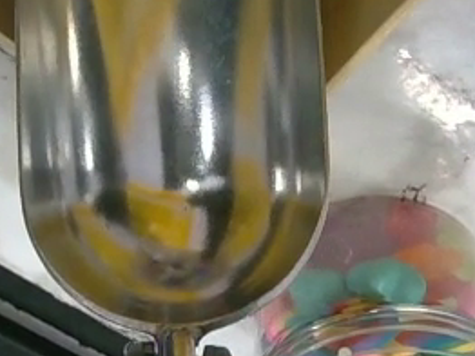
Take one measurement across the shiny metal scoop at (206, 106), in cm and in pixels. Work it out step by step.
Physical size ≈ 5.2 cm
Endpoints: (18, 110), (323, 104)
Size in the image = sqrt((323 - 18)^2 + (110 - 104)^2) = 305 px
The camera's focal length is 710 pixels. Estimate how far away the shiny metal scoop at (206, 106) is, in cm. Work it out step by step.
Distance from the camera = focal length * physical size / size in the image = 710 * 5.2 / 305 = 12.1 cm
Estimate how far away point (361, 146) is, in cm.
22.0
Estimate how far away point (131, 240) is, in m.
0.12
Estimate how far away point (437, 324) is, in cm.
19.8
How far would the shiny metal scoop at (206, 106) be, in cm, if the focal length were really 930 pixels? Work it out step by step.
Distance from the camera = focal length * physical size / size in the image = 930 * 5.2 / 305 = 15.9 cm
